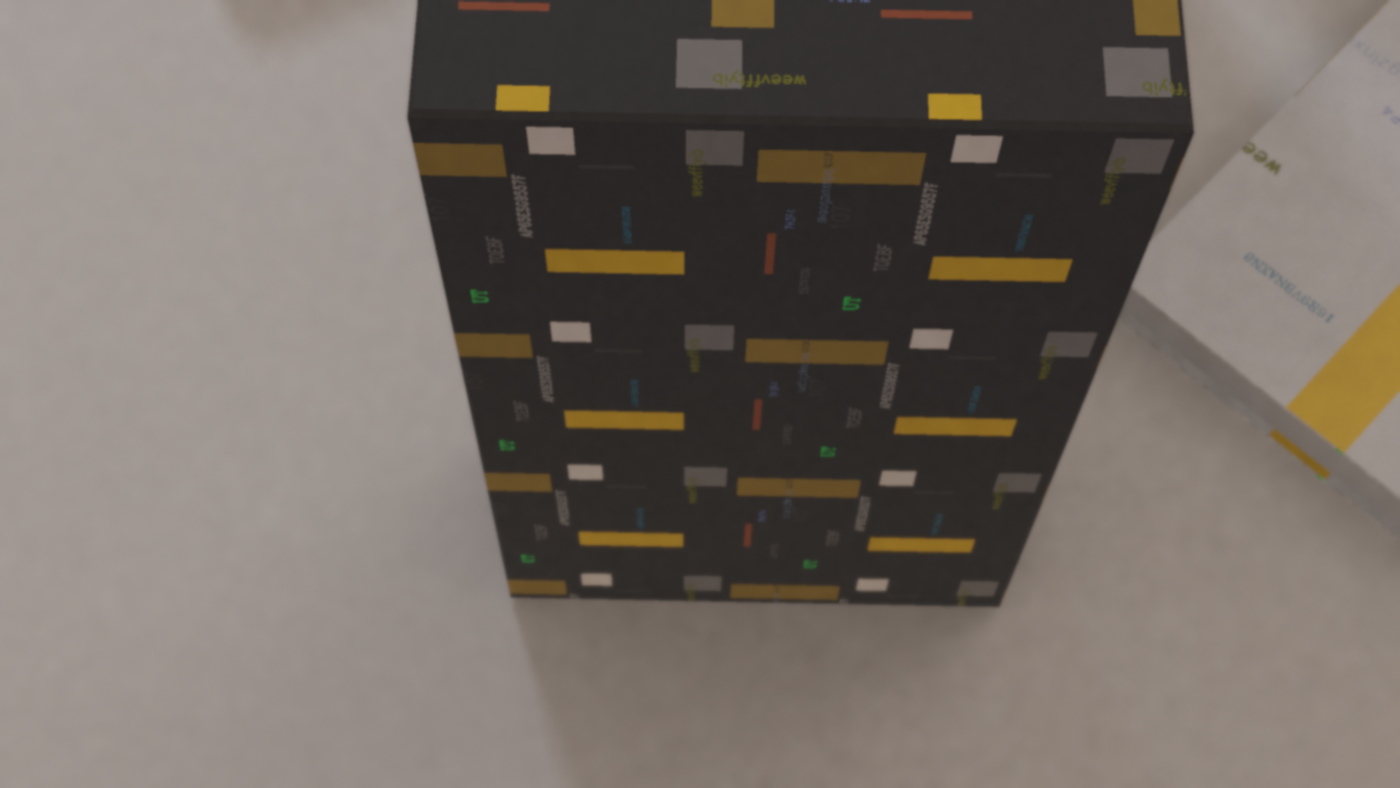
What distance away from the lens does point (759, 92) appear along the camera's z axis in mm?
255

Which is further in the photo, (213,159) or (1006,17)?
(213,159)

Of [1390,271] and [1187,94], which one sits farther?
[1390,271]

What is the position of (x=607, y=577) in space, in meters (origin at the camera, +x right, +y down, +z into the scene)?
(-0.017, 0.034, 0.398)

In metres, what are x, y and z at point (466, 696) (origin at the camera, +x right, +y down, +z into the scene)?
(-0.044, 0.057, 0.402)

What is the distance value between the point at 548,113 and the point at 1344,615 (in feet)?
0.74

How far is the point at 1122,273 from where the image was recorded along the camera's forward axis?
0.29m

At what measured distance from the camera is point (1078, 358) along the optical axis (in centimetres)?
31.0

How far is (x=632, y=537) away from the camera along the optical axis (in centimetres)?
37.9

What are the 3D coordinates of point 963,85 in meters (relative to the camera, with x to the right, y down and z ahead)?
(0.032, -0.037, 0.256)

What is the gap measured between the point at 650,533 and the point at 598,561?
1.8 centimetres

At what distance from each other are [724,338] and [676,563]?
93mm

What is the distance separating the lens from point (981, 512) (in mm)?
366

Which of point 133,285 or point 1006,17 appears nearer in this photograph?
point 1006,17

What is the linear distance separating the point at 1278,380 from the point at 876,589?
9.0 cm

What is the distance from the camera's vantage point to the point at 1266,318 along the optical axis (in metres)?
0.42

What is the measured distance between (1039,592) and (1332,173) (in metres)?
0.11

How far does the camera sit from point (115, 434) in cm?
42.4

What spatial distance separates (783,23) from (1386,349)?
0.674 ft

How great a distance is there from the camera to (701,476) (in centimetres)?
35.3

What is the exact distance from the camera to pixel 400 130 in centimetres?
45.5
